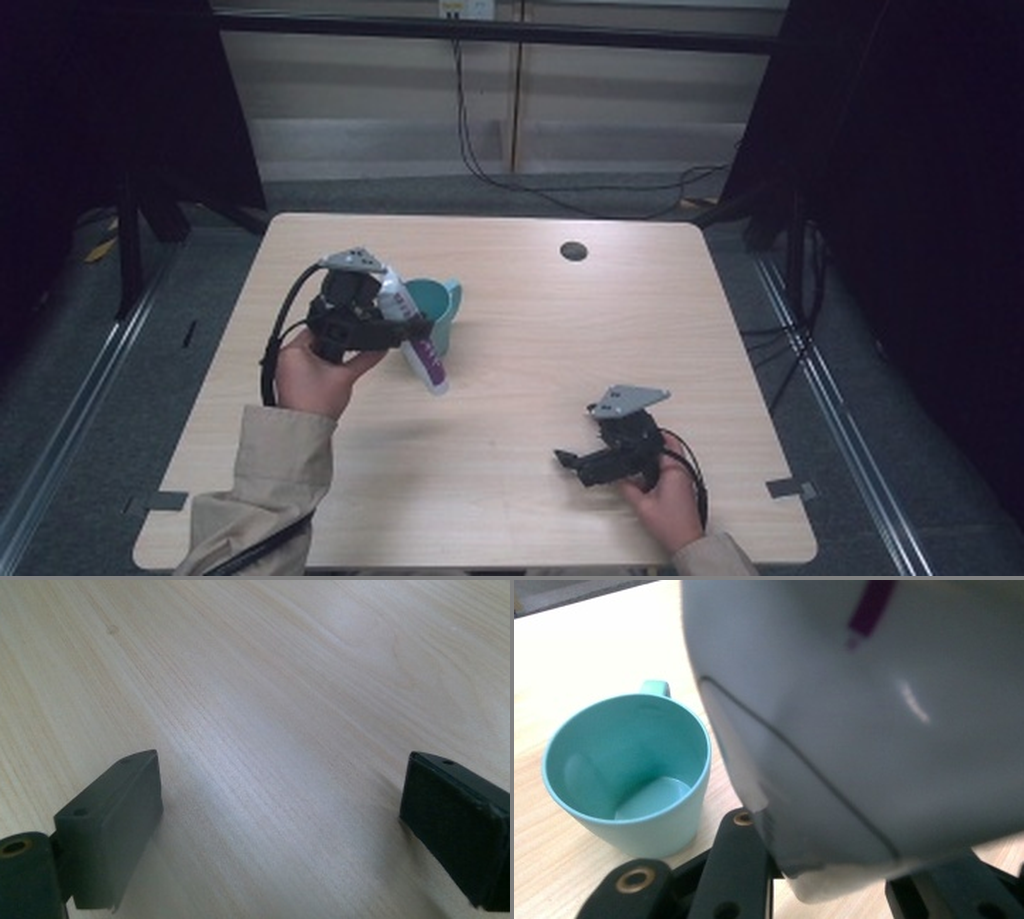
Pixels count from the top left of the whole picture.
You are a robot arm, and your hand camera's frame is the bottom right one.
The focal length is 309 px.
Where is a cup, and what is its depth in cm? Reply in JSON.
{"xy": [628, 772], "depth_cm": 23.8}
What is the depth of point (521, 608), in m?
1.216
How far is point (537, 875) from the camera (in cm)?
21.3
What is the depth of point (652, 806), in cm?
25.4
